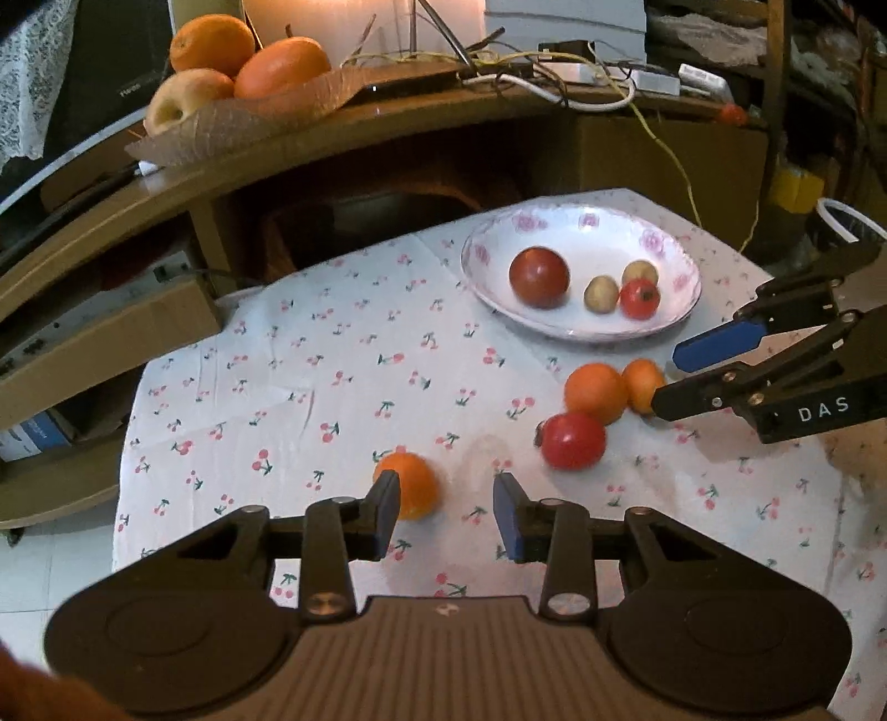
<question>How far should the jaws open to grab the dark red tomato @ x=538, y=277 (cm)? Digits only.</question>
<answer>4.3</answer>
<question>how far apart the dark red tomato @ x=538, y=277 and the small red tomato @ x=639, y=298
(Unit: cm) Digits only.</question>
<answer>7.0</answer>
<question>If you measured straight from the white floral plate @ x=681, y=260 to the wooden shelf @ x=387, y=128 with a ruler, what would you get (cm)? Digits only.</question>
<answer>26.6</answer>
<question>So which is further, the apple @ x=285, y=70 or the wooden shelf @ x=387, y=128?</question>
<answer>wooden shelf</answer>
